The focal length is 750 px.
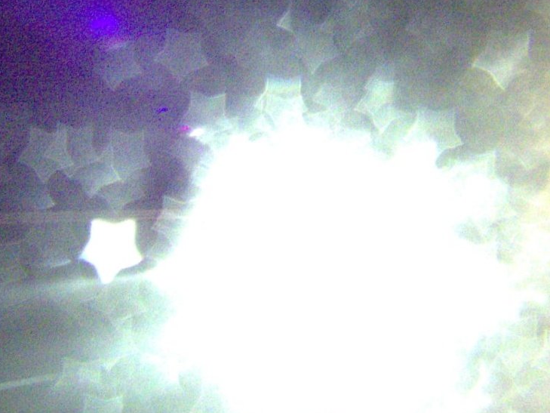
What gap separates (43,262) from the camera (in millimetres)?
13410

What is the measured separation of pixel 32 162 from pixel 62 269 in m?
20.6

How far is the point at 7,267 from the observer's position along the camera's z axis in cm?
1242

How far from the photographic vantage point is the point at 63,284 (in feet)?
32.3

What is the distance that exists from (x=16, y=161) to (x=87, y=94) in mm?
3768

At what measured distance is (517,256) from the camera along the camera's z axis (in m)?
5.19

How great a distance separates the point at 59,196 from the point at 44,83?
16.5ft

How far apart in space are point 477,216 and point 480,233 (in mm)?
111

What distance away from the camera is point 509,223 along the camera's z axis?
15.9 feet

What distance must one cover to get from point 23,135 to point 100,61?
4867 millimetres

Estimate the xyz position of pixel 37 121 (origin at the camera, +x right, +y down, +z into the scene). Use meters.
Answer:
(-10.25, -3.50, 31.36)

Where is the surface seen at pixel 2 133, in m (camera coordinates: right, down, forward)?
(-11.95, -3.09, 31.86)

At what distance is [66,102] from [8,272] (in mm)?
16660

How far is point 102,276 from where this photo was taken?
10934 mm

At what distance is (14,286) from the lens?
380 inches

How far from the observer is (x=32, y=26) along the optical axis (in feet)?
91.1

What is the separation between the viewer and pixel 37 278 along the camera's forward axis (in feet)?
34.7

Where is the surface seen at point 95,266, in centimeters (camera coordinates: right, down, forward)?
(-305, 97, 1253)
